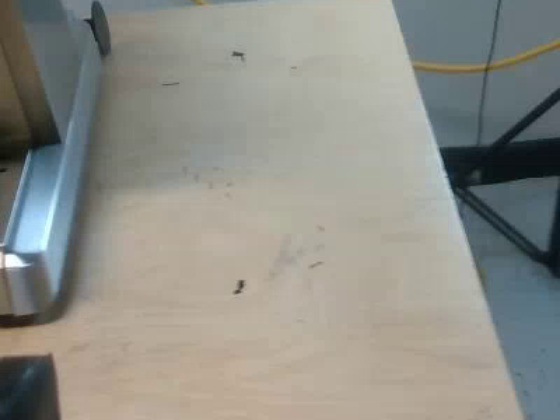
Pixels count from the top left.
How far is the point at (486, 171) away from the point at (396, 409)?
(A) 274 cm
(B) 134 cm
(B)

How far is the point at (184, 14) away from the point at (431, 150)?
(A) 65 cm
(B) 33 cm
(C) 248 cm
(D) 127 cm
(B)

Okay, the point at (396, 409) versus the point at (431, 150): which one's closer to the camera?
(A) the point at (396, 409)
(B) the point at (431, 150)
(A)

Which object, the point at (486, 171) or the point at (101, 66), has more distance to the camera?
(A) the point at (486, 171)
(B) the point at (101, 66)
(A)

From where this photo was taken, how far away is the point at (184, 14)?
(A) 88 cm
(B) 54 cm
(A)

